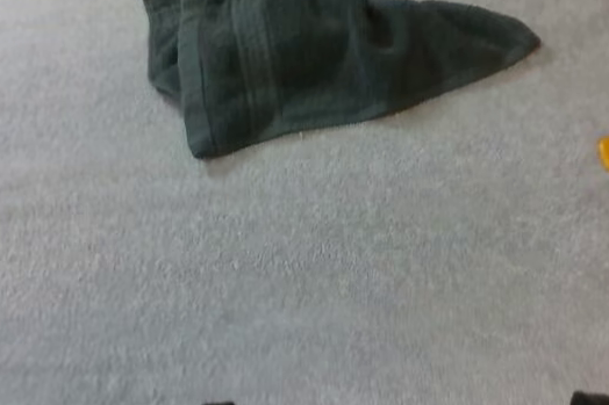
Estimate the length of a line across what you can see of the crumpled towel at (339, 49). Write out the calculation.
True size ~ 29.3 cm
Edge pixels: (148, 70), (531, 30)
Apparent size = sqrt((531 - 148)**2 + (70 - 30)**2) = 385 px
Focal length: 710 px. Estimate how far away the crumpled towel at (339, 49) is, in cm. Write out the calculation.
Depth = focal length * true size / apparent size = 710 * 29.3 / 385 = 54.0 cm
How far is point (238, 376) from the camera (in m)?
0.431
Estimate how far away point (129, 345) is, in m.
0.457
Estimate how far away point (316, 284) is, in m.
0.462
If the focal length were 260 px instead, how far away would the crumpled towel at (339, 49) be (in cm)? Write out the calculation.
Depth = focal length * true size / apparent size = 260 * 29.3 / 385 = 19.8 cm
